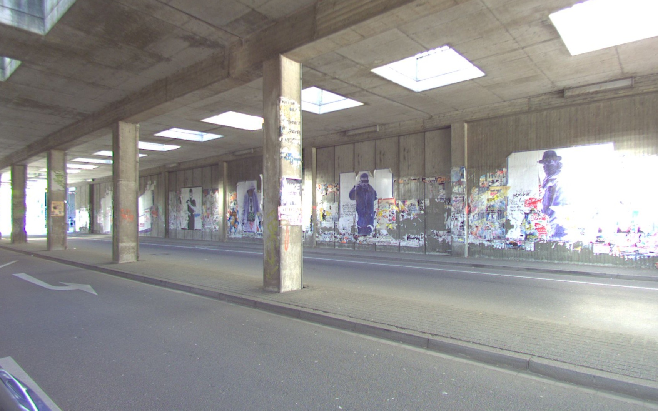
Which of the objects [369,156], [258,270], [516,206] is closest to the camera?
[258,270]

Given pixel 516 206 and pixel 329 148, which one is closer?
pixel 516 206

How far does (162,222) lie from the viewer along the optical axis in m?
26.9

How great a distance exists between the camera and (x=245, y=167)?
2113cm

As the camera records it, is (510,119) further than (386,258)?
No

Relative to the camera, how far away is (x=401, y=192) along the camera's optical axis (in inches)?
576

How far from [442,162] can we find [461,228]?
238 centimetres

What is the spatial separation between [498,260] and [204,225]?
17594 mm

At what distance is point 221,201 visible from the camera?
22144 millimetres

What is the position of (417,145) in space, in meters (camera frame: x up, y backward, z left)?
(2.15, -14.25, -3.30)

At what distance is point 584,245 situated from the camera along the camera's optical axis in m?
10.7

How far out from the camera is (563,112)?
11.1m

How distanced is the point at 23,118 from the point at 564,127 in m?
17.5

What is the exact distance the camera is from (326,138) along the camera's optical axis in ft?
55.4

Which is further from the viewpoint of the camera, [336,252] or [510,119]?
[336,252]

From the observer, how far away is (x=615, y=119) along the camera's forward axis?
10.3m

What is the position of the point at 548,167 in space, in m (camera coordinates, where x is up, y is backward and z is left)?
(1.09, -11.33, -6.54)

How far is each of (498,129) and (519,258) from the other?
13.2ft

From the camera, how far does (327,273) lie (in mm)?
9923

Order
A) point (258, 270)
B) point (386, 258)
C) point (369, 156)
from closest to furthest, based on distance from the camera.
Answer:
point (258, 270)
point (386, 258)
point (369, 156)

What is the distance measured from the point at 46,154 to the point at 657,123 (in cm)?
2190

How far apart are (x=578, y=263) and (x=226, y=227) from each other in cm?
1732

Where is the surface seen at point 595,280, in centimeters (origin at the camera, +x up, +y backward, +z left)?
(-169, -881, -621)
